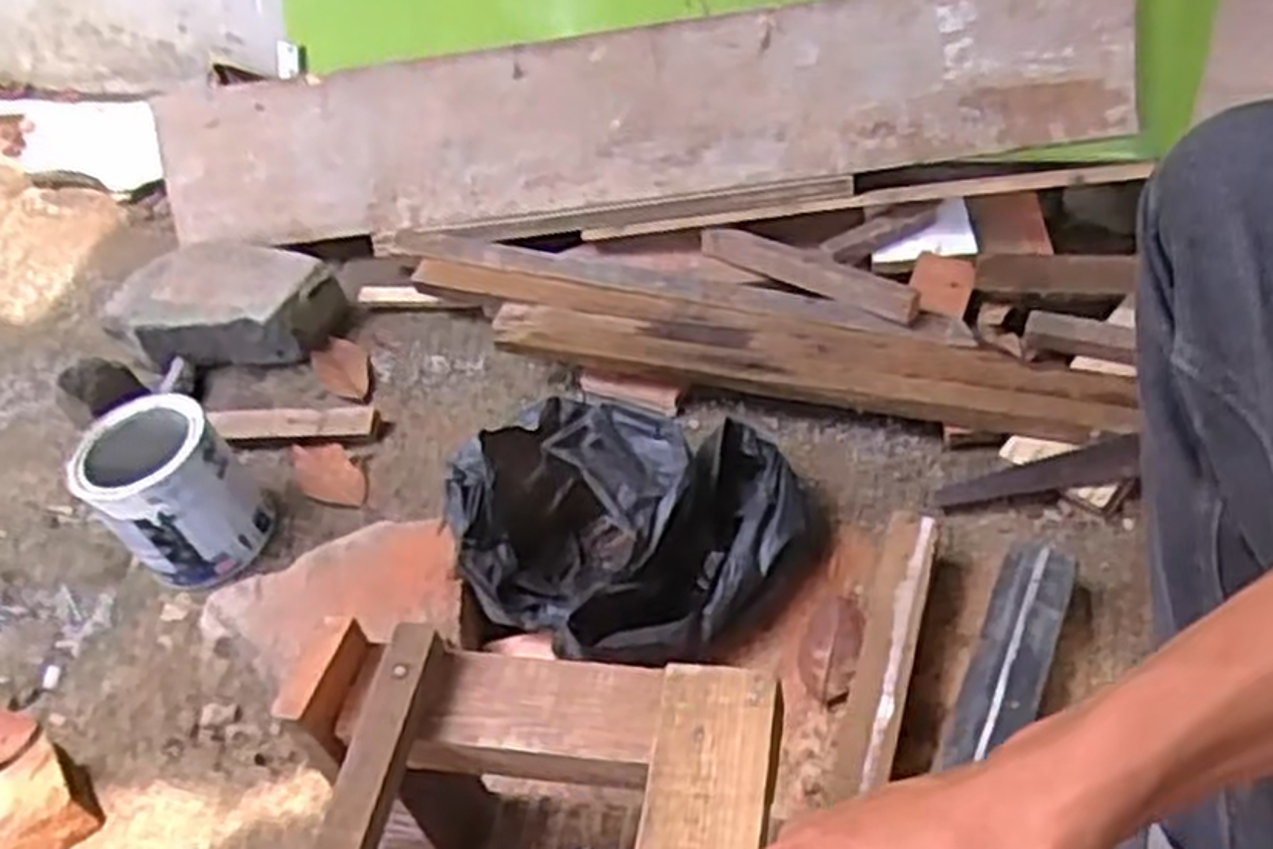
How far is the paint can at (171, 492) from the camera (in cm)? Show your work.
Endpoints: (100, 417), (248, 568)
Actual size ≈ 17.7 cm
Apparent size = √((248 − 100)² + (568 − 417)²) = 211 px
Focal length ≈ 1110 px
Depth = focal length × actual size / apparent size = 1110 × 17.7 / 211 = 93.1 cm
